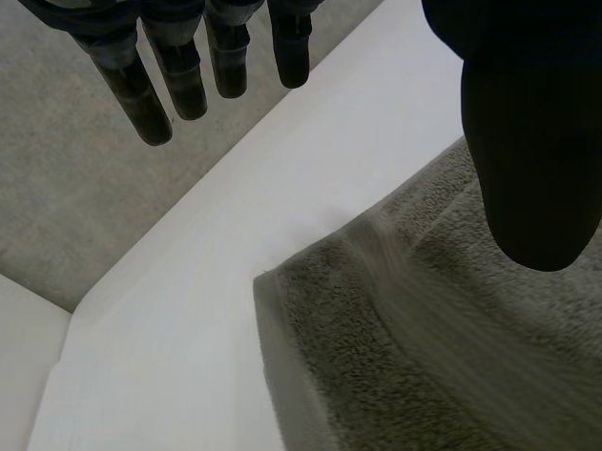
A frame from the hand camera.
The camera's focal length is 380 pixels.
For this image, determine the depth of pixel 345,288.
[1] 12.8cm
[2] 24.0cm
2
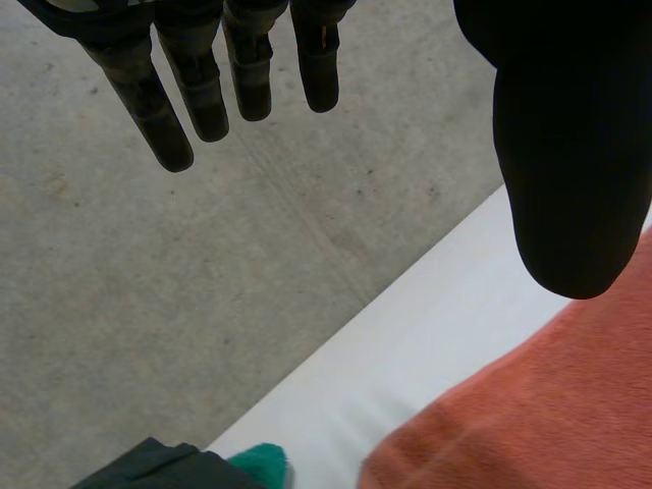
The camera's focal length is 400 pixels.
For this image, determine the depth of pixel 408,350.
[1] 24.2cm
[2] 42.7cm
2
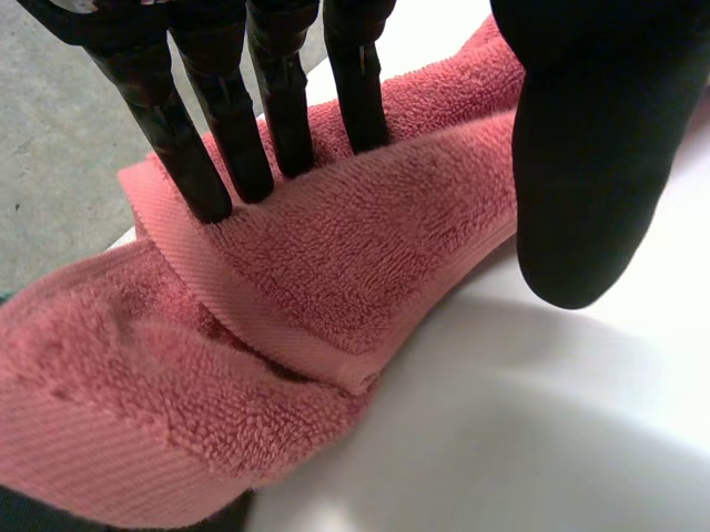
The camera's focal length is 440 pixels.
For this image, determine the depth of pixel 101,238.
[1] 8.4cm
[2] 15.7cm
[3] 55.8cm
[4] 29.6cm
3
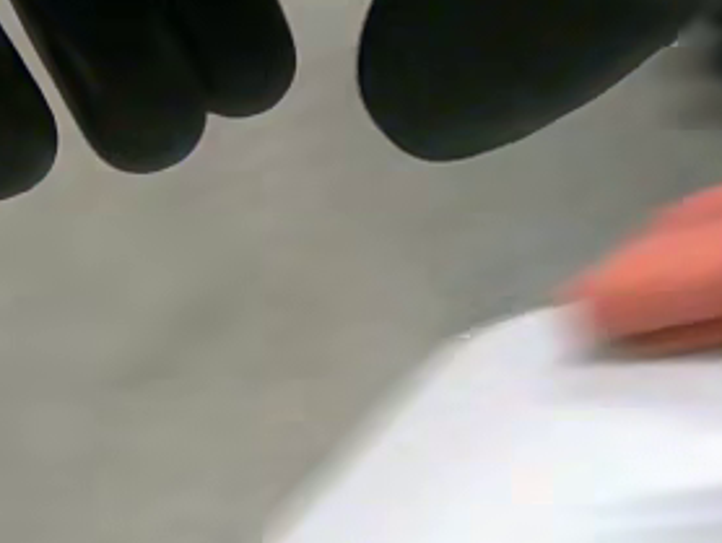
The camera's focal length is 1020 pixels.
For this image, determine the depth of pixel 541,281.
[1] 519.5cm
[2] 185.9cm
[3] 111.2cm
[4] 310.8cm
3
